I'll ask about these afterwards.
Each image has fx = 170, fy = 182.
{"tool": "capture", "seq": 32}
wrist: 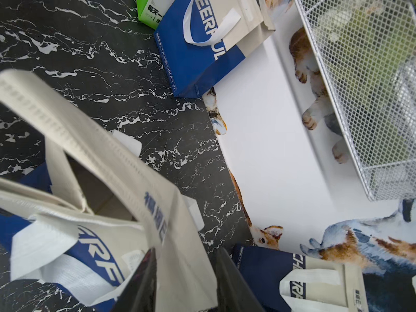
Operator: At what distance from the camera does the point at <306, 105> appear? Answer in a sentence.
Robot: The photo places the point at <306, 105> at a depth of 47.1 centimeters.
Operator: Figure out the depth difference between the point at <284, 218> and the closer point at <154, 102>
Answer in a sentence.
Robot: Along the optical axis, the point at <284, 218> lies beyond the point at <154, 102> by 11.6 centimeters.
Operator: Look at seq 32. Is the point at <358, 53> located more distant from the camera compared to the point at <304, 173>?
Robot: No.
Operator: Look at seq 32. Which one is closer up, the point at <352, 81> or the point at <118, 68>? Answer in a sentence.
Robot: Weighing the point at <352, 81> against the point at <118, 68> for camera distance, the nearer is the point at <352, 81>.
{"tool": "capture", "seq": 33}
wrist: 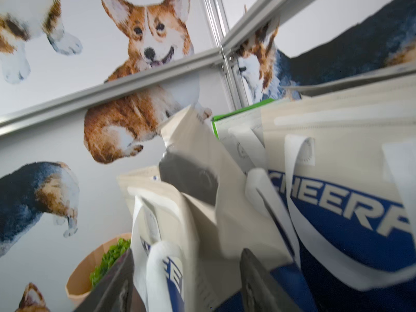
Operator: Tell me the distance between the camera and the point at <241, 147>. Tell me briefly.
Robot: The point at <241, 147> sits 27.0 centimeters from the camera.
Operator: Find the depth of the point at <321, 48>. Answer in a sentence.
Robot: The point at <321, 48> appears at a camera distance of 29.4 centimeters.
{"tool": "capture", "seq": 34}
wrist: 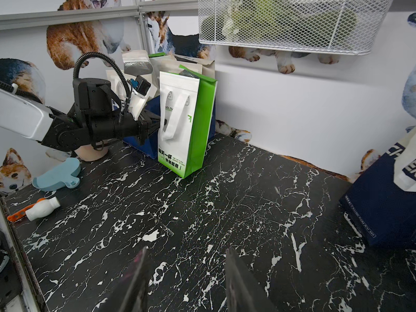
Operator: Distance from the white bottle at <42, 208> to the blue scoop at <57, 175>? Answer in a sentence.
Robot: The direct distance between the blue scoop at <57, 175> and the white bottle at <42, 208> works out to 13.5 centimeters.
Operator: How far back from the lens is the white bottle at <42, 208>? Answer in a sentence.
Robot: The distance between the lens and the white bottle at <42, 208> is 42.3 centimeters.
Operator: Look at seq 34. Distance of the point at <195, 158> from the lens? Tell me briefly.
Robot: The depth of the point at <195, 158> is 53.4 centimeters.
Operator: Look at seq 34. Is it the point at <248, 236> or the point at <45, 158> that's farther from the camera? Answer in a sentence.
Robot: Between the point at <248, 236> and the point at <45, 158>, the object deeper in the scene is the point at <45, 158>.
